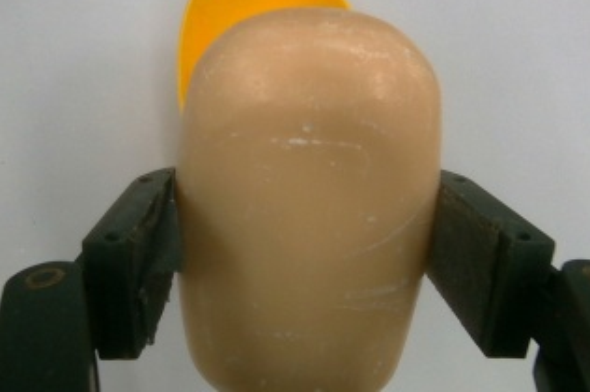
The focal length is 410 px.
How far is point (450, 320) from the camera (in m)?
0.207
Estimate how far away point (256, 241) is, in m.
0.083
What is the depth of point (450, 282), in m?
0.086
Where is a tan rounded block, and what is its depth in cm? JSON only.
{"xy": [309, 163], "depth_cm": 7.9}
